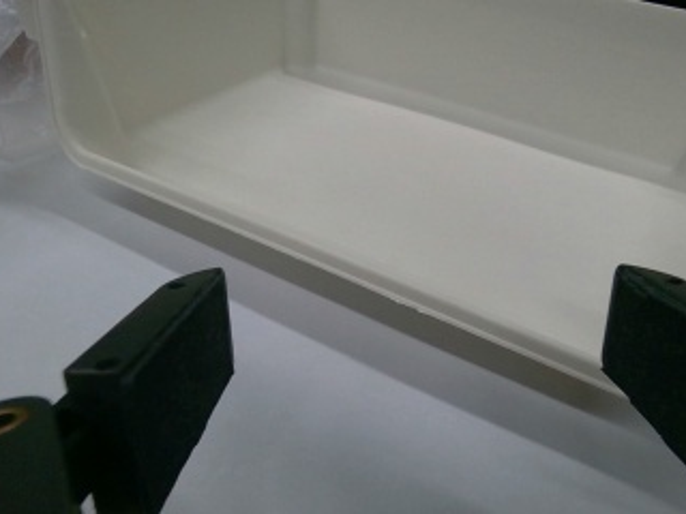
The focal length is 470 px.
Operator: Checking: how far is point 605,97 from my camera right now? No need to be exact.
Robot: 26 cm.
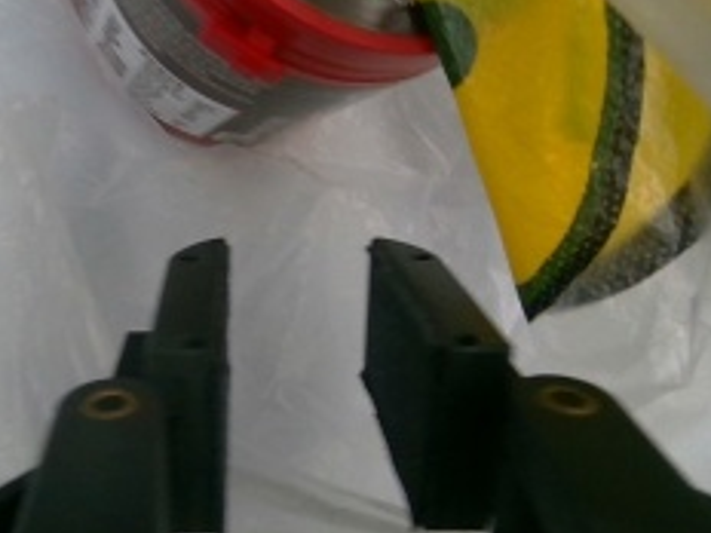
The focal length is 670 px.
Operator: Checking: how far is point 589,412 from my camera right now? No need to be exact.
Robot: 7 cm.
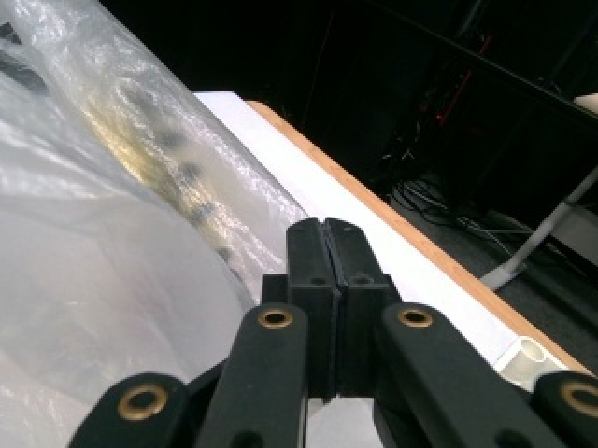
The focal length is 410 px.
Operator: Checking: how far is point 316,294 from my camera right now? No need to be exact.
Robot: 8 cm.
